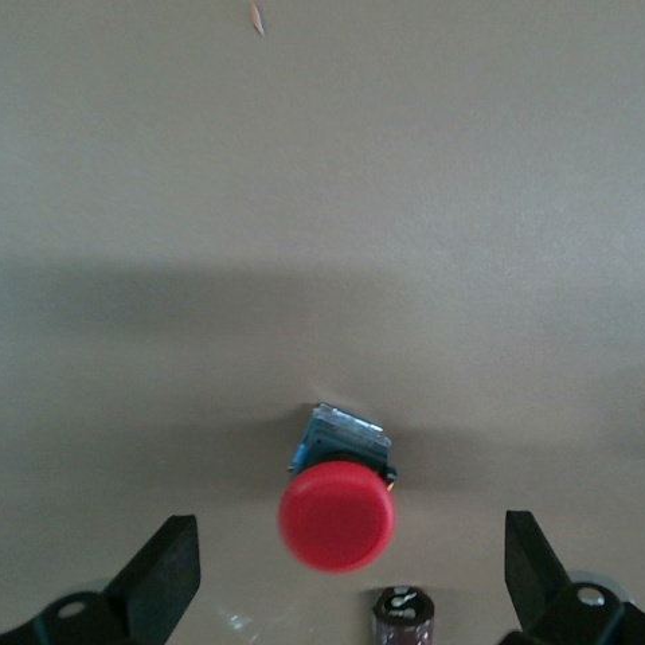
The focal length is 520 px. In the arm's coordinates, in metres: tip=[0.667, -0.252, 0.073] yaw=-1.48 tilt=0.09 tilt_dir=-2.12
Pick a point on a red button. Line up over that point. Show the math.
Red button: at (337, 515)
Going straight down, the gripper lands at: (354, 510)
Gap right in the picture ≈ -0.005 m
Gap up in the picture ≈ -0.002 m
Picture right, in the arm's axes = (cos(yaw), sin(yaw)) = (cos(-1.48), sin(-1.48)) = (0.091, -0.996)
Picture up, in the arm's axes = (-sin(yaw), cos(yaw)) = (0.996, 0.091)
Move = gap right × picture right + gap up × picture up = -0.005 × (0.091, -0.996) + (-0.002) × (0.996, 0.091) = (-0.002, 0.005) m
Goal = tip + move = (0.667, -0.252) + (-0.002, 0.005) = (0.665, -0.247) m
Distance to move = √((-0.002)² + 0.005²) = 0.005 m
Lined up before the move (within 0.02 m)? 0.005 < 0.02, so yes
